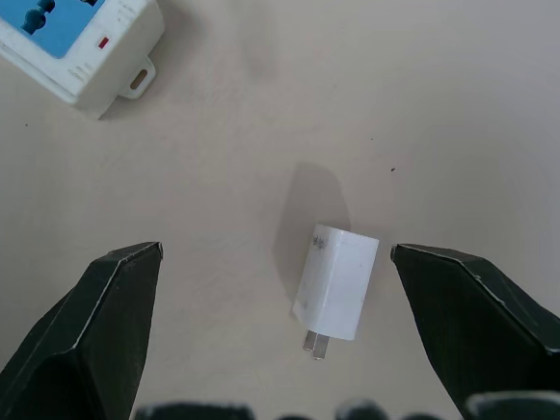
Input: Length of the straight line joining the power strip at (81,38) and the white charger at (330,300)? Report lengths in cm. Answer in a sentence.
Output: The straight-line distance between the power strip at (81,38) and the white charger at (330,300) is 15.5 cm.
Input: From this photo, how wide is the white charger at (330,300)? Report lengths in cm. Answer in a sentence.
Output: To fit around the white charger at (330,300), the fingers should spread 3.2 cm.
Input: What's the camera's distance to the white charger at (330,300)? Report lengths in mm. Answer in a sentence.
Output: In this image, the depth of the white charger at (330,300) is roughly 176 mm.
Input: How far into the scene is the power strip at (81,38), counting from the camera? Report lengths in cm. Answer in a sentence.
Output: The distance from the camera to the power strip at (81,38) is 15.2 cm.
